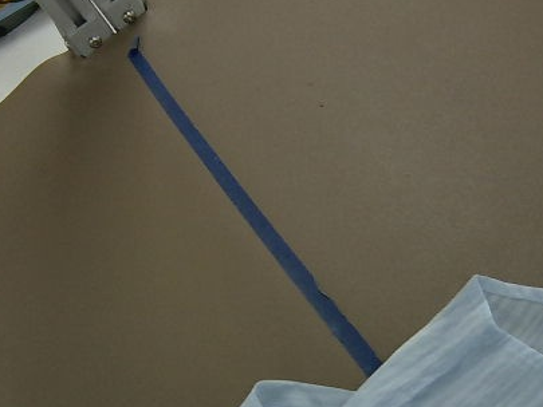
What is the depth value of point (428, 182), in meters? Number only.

0.325

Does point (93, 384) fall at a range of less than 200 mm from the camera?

No.

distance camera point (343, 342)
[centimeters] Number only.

29.5

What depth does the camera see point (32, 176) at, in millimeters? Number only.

452

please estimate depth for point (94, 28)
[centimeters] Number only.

47.8

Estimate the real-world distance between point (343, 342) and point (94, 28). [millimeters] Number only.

317

